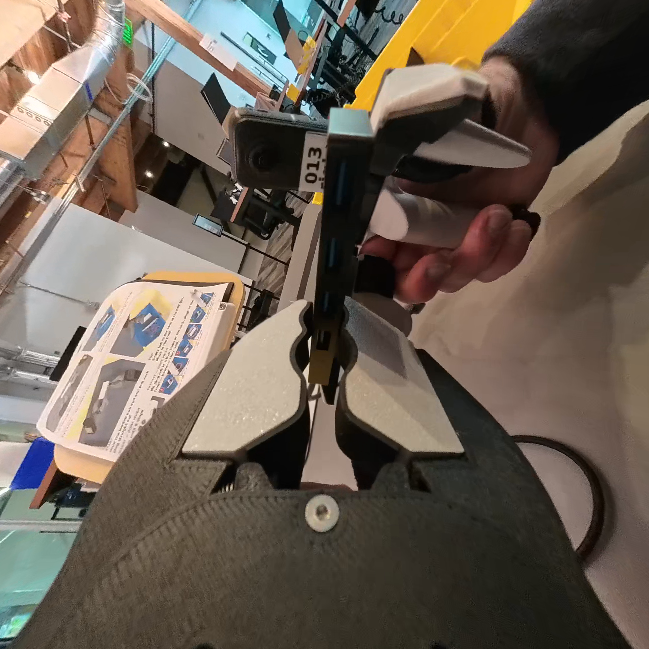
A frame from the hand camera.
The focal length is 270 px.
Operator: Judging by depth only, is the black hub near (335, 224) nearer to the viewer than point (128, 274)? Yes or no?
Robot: yes
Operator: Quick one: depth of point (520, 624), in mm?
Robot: 38 mm
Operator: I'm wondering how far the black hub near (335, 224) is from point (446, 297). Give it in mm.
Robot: 237 mm
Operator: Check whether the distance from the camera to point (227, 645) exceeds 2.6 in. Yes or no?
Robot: no
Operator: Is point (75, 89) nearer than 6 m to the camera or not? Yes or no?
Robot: yes
